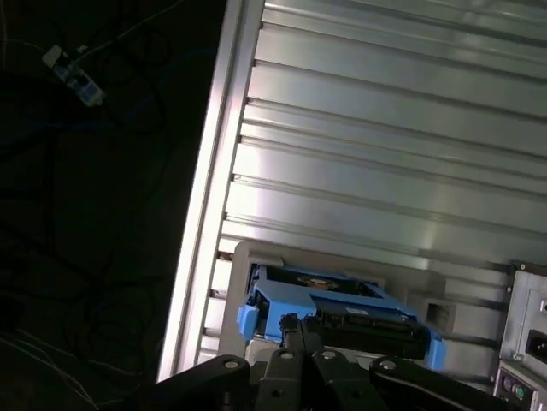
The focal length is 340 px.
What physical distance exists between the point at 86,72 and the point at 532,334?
1.34m

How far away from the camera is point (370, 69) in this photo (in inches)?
13.62

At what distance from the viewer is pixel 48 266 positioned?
3.753 ft

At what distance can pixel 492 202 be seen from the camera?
349 millimetres

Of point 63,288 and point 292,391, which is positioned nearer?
point 292,391

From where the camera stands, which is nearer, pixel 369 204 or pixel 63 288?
pixel 369 204

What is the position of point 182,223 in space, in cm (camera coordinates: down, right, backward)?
(4.6, -31.1, -116.0)

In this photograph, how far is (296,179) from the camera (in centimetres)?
34.4

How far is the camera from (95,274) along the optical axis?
1.15m

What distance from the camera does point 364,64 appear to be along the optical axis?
346 mm

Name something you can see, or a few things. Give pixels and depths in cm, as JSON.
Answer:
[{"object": "disk", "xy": [342, 299], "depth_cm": 22.0}, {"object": "pale grey holder", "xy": [247, 254], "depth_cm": 33.3}]

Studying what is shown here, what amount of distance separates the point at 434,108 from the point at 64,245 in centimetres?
120.8

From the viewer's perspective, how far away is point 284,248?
1.120 ft

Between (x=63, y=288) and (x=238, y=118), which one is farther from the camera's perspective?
(x=63, y=288)

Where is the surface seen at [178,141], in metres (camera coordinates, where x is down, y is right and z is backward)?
(-0.233, -0.327, -1.161)

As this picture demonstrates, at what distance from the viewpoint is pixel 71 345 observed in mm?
1157

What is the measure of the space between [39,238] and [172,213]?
45.7 cm

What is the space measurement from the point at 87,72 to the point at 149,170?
1.298ft
